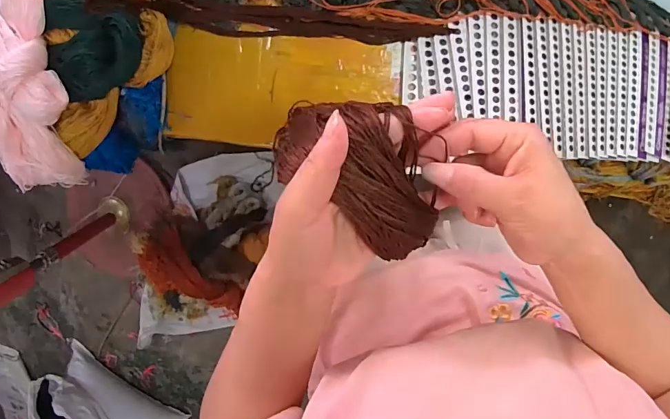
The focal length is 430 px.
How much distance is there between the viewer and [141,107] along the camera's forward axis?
547 millimetres

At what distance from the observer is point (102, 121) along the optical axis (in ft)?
1.531

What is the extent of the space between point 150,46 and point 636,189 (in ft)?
2.543

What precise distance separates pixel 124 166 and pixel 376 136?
1.552 feet

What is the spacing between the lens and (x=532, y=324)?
288mm

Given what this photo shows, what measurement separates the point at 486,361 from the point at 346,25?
0.450m

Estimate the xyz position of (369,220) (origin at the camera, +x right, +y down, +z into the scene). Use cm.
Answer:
(1.9, 0.6, 23.5)

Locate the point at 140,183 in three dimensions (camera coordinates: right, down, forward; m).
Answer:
(-0.569, -0.061, 1.148)

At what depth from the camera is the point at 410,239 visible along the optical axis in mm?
254

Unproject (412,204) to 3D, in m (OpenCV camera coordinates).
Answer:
(0.044, -0.003, 0.244)

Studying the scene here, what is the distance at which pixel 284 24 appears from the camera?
1.782 feet

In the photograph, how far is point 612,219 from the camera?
125.1 centimetres

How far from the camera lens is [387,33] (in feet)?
1.777

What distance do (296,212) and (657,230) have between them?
1.575 metres

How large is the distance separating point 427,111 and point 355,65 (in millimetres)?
369

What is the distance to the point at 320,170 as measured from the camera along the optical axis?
0.687 ft

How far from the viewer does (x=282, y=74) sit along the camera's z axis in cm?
56.7
